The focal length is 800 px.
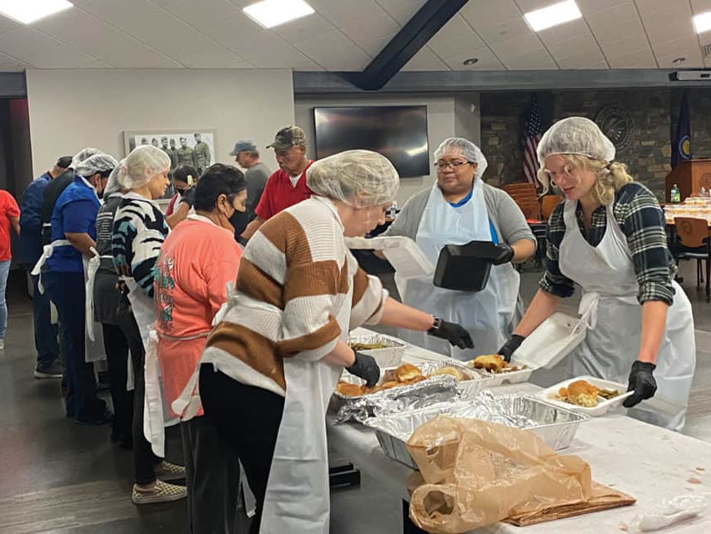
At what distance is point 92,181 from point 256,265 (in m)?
2.76

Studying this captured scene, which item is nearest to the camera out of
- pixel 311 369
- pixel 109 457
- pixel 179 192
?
pixel 311 369

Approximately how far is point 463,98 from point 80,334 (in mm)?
8600

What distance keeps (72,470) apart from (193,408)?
1.83 meters

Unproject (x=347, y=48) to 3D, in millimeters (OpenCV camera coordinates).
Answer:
(-97, -2524, 9312)

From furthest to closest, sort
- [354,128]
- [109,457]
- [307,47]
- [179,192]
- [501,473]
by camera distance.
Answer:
[354,128]
[307,47]
[179,192]
[109,457]
[501,473]

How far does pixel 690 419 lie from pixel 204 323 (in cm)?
279

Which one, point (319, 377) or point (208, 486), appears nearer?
point (319, 377)

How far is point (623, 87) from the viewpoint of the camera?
11.6 m

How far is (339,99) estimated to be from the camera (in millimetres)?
11053

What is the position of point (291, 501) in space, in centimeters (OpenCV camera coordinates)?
(-15, 54, 187)

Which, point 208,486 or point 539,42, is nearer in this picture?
point 208,486

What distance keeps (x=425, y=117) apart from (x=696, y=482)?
10.2 meters

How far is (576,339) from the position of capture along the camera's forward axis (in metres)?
2.49

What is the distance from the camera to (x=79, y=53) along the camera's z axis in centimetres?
841

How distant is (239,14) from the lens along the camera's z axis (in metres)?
8.06

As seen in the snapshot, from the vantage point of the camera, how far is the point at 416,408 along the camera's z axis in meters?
2.02

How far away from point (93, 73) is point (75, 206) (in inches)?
203

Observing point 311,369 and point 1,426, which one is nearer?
point 311,369

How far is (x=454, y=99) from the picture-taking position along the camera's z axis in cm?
1169

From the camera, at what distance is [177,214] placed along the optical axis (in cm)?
487

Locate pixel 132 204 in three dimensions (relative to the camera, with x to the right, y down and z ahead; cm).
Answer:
(-87, -25, 313)

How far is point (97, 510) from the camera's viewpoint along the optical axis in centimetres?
328
